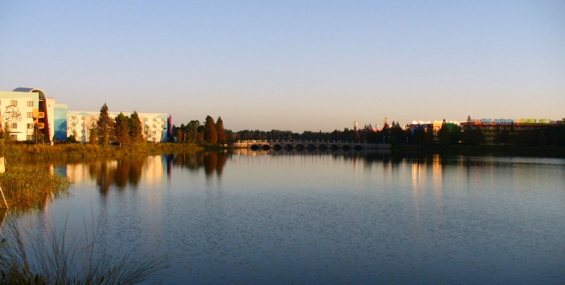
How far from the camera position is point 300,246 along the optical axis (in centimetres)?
1603

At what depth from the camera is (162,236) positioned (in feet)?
56.5

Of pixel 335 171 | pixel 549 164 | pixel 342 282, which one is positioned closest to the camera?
pixel 342 282

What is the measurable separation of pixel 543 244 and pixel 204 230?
12.6 meters

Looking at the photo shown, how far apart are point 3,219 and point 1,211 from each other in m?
2.33

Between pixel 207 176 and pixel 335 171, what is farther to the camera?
pixel 335 171

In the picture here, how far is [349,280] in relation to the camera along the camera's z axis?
12.7 meters

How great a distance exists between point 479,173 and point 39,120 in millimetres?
68506

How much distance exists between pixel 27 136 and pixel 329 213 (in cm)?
6685

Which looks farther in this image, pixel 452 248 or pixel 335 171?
pixel 335 171

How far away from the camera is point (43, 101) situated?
78062mm

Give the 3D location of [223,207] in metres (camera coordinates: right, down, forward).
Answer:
(-3.08, 3.41, 24.06)

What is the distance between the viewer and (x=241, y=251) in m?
15.3

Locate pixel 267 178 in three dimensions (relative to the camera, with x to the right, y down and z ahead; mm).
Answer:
(-1408, 3306, 42750)

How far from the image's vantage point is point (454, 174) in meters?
45.2

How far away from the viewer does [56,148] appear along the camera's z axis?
198 ft

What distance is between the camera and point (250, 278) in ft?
41.9

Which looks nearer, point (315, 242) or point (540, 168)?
point (315, 242)

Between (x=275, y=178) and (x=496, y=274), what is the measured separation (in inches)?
1197

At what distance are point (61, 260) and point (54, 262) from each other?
0.90 meters

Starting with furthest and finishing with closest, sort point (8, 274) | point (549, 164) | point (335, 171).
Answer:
point (549, 164) > point (335, 171) > point (8, 274)

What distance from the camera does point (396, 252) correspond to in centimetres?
1543

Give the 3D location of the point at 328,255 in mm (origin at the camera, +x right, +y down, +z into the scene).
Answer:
(1487, 3677, 15055)
